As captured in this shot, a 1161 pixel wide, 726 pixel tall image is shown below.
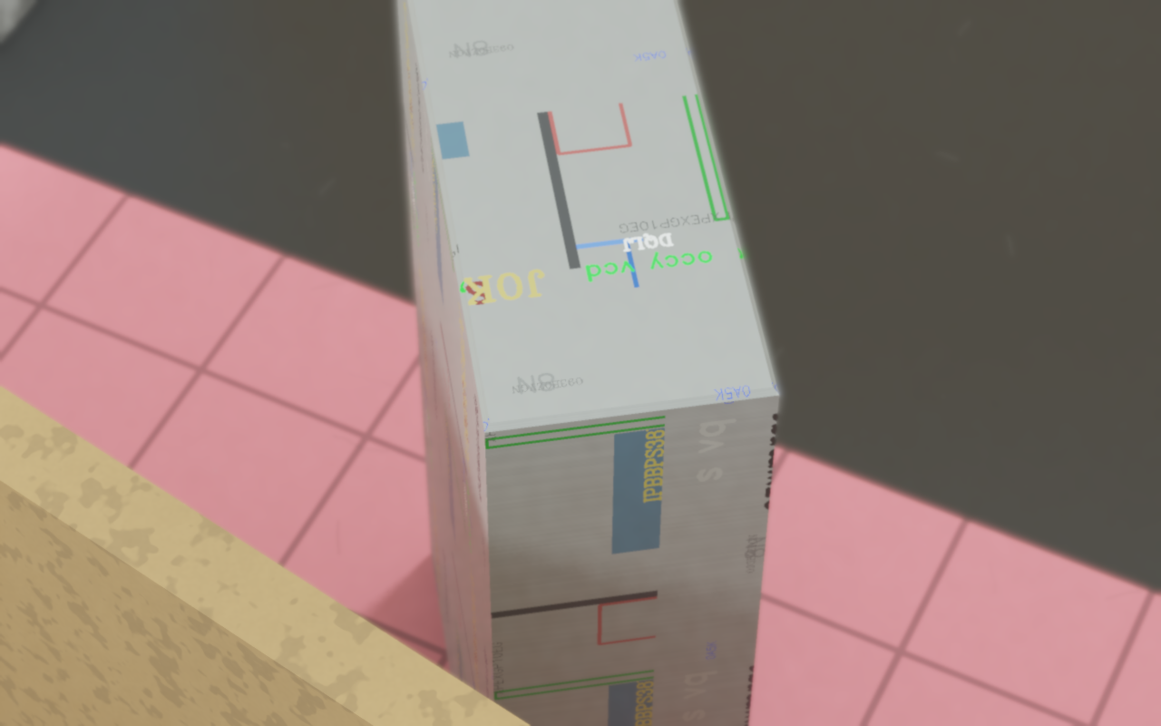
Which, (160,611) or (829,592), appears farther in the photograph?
(829,592)

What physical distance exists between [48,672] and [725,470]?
0.094m

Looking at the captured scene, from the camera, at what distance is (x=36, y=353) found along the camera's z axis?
0.587 metres

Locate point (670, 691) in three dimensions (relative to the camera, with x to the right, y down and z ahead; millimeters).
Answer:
(13, 47, 425)

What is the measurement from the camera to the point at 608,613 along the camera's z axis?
16.00 inches

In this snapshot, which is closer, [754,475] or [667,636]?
[754,475]

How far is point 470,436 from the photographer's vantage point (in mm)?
398

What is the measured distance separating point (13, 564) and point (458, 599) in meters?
0.119

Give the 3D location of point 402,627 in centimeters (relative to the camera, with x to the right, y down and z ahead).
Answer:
(-3.3, 4.9, 54.7)

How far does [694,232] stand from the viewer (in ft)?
1.277

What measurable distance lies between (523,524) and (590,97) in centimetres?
6.1

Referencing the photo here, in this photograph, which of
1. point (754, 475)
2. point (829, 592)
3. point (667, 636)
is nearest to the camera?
point (754, 475)

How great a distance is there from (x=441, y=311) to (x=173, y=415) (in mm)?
161

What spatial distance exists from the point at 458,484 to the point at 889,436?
115.7 cm

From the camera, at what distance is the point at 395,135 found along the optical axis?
1715mm

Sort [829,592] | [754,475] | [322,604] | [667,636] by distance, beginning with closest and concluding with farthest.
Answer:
1. [322,604]
2. [754,475]
3. [667,636]
4. [829,592]

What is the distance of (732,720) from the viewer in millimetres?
434

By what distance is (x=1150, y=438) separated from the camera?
1581mm

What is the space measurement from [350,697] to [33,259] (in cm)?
28.3

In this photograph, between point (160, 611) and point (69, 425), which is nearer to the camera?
point (160, 611)

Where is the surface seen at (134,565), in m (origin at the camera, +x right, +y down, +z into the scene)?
(-0.053, 0.024, 0.350)

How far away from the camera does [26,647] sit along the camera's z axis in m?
0.390

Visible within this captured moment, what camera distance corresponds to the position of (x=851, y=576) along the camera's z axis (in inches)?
21.83
